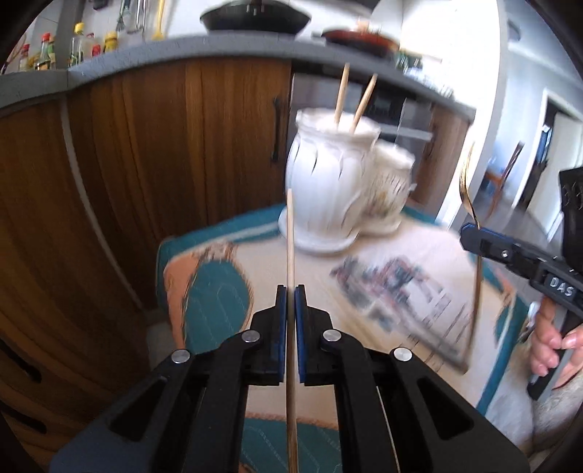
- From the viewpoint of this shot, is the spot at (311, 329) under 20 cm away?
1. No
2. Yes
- 2. Yes
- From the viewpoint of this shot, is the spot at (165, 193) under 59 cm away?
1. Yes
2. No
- 1. Yes
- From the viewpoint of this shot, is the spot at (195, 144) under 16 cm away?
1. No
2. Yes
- 1. No
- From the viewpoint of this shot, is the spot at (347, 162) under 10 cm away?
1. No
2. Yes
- 1. No
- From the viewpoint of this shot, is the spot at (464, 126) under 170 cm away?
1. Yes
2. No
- 1. Yes
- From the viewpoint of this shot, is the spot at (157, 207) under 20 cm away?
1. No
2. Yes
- 1. No
